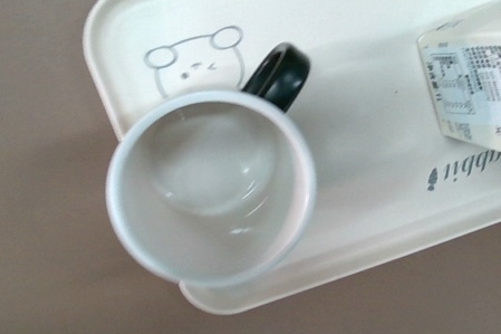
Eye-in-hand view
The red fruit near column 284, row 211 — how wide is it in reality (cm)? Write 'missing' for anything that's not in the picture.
missing
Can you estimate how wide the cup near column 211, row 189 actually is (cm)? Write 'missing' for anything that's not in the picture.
Maybe 9.7 cm.
